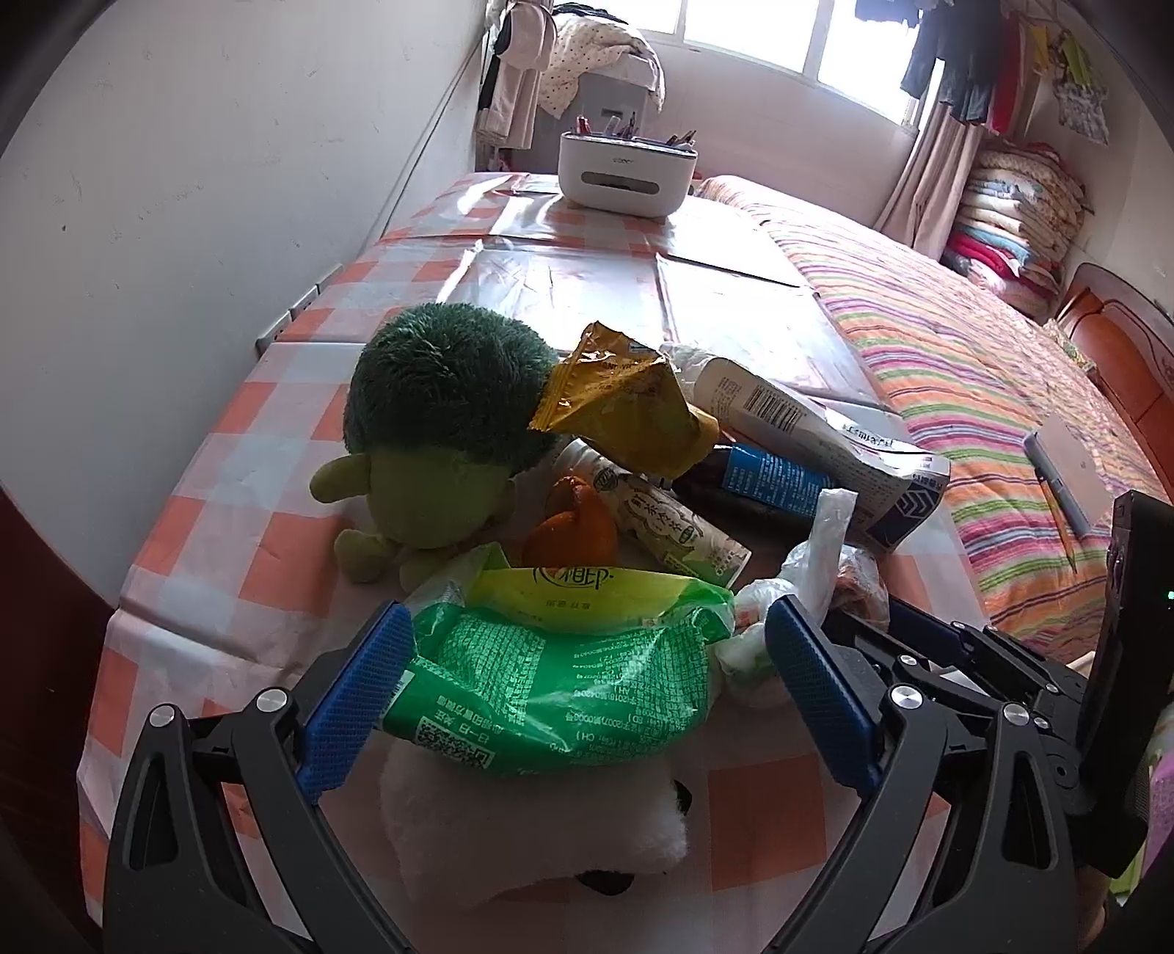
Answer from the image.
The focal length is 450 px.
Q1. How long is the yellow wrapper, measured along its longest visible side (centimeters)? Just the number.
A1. 7.2

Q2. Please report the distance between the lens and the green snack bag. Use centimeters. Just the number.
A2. 12.6

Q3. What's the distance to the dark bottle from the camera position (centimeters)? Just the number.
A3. 21.1

